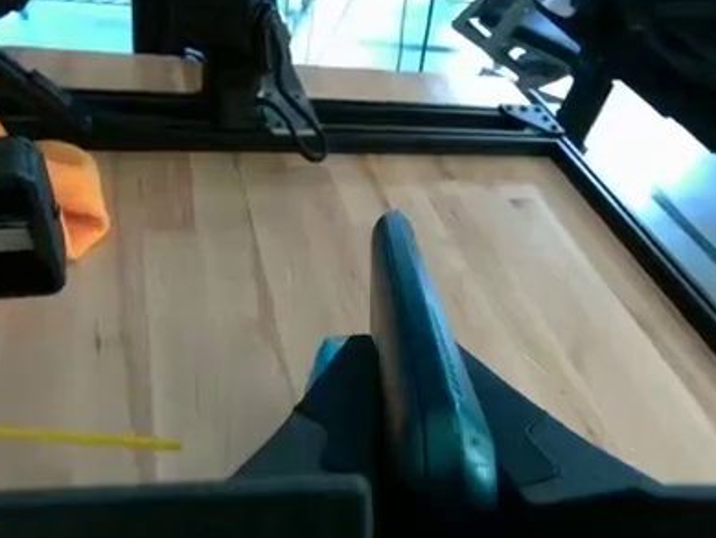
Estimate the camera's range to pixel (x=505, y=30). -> ~208.4cm
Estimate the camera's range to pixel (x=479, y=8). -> ~214.4cm
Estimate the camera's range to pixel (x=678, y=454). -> ~42.0cm
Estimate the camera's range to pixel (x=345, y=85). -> ~70.5cm
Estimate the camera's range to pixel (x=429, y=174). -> ~61.7cm
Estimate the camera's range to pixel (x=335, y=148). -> ~60.9cm
